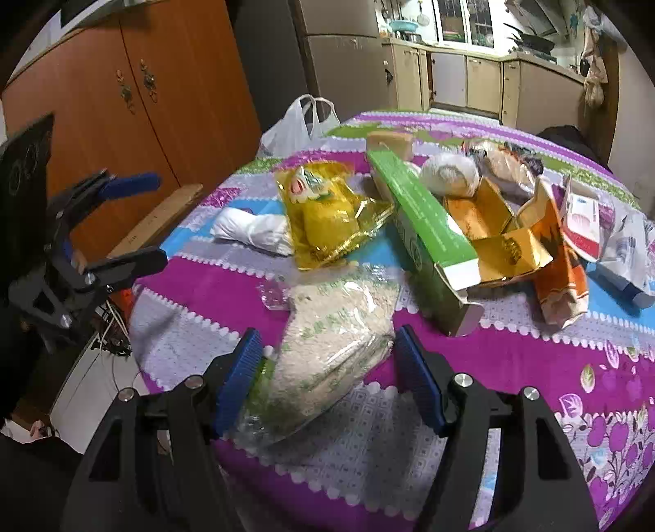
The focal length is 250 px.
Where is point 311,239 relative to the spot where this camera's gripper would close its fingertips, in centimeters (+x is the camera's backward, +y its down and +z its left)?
(-3.8, -5.8, 1.3)

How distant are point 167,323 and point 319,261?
13.0 centimetres

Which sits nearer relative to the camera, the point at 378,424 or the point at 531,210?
the point at 378,424

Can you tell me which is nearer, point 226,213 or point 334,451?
point 334,451

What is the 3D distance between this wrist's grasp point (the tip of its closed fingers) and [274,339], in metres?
0.037

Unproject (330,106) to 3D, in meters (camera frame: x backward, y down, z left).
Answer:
(-0.665, -0.517, -0.001)

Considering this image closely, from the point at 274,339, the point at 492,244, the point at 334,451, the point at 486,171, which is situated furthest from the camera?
the point at 486,171

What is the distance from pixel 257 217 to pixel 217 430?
0.170 metres

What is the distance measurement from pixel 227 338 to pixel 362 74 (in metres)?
1.176

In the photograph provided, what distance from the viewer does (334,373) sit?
0.344 ft

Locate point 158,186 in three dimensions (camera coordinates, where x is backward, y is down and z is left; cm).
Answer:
(-20.0, -8.6, 17.3)

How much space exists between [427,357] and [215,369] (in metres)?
0.082

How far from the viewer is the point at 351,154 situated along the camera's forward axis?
290 millimetres

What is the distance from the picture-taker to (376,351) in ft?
0.370

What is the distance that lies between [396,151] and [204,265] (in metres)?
0.221

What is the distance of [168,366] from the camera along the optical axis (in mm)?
139

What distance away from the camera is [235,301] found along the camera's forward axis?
16.7 centimetres

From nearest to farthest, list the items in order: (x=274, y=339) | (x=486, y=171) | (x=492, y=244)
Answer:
(x=492, y=244) → (x=274, y=339) → (x=486, y=171)

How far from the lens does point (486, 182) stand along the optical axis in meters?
0.161

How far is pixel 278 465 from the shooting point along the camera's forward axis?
9.0 cm

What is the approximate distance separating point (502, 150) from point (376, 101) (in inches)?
44.35

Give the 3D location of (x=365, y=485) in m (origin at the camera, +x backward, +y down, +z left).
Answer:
(-0.079, 0.094, -0.016)

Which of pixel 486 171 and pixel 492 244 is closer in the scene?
pixel 492 244

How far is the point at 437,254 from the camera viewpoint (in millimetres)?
118

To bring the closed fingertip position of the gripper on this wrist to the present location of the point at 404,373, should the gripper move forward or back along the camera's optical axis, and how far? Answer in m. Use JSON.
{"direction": "back", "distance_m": 0.026}

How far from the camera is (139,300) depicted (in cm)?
19.0

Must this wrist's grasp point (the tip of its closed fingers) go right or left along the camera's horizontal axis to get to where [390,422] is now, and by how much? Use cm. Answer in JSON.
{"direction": "right", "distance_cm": 2.7}
